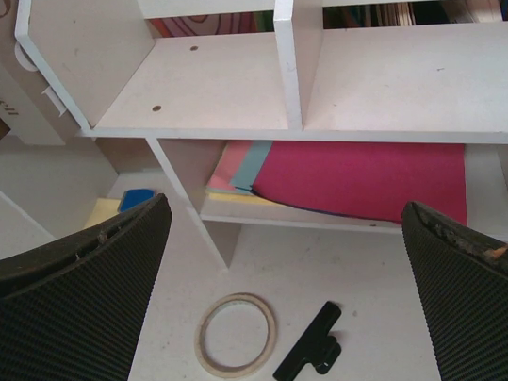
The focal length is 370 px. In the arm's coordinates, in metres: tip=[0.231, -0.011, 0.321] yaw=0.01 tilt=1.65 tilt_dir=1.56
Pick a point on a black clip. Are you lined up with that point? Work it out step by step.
Black clip: pixel (316, 348)
Spot straight below the gripper: (305, 285)
Gap right in the image ~ -0.014 m, after correcting for the viewing angle (in raw pixels, the point is right of the landing spot)
Gap up in the image ~ 0.044 m, after correcting for the viewing angle (in raw pixels, the point is below the landing spot)
Image right, in the arm's axes = (cos(yaw), sin(yaw)) = (cos(0.01), sin(0.01)) = (1.000, 0.010)
Image up, in the arm's axes = (-sin(yaw), cos(yaw)) = (-0.010, 1.000)
Move = gap right * image right + gap up * image up = -0.014 * (1.000, 0.010) + 0.044 * (-0.010, 1.000) = (-0.014, 0.044) m
New position = tip + move = (0.231, -0.011) + (-0.014, 0.044) = (0.217, 0.033) m
Length of the move = sqrt((-0.014)**2 + 0.044**2) = 0.046 m
Lined up (within 0.02 m)? 0.046 >= 0.02, so no
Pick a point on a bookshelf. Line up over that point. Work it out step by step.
Bookshelf: pixel (494, 88)
Spot straight below the gripper: (305, 285)
Gap right in the image ~ 0.147 m
Gap up in the image ~ 0.144 m
Image right, in the arm's axes = (cos(yaw), sin(yaw)) = (cos(0.01), sin(0.01)) = (1.000, 0.010)
Image up, in the arm's axes = (-sin(yaw), cos(yaw)) = (-0.010, 1.000)
Move = gap right * image right + gap up * image up = 0.147 * (1.000, 0.010) + 0.144 * (-0.010, 1.000) = (0.146, 0.145) m
New position = tip + move = (0.231, -0.011) + (0.146, 0.145) = (0.377, 0.134) m
Length of the move = sqrt(0.146**2 + 0.145**2) = 0.206 m
Lined up to begin with (within 0.02 m)? 0.206 >= 0.02, so no
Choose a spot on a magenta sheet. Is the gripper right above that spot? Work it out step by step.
Magenta sheet: pixel (364, 180)
Spot straight below the gripper: (305, 285)
Gap right in the image ~ 0.053 m
Gap up in the image ~ 0.162 m
Image right, in the arm's axes = (cos(yaw), sin(yaw)) = (cos(0.01), sin(0.01)) = (1.000, 0.010)
Image up, in the arm's axes = (-sin(yaw), cos(yaw)) = (-0.010, 1.000)
Move = gap right * image right + gap up * image up = 0.053 * (1.000, 0.010) + 0.162 * (-0.010, 1.000) = (0.051, 0.163) m
New position = tip + move = (0.231, -0.011) + (0.051, 0.163) = (0.282, 0.152) m
Length of the move = sqrt(0.051**2 + 0.163**2) = 0.171 m
Lined up (within 0.02 m)? 0.171 >= 0.02, so no
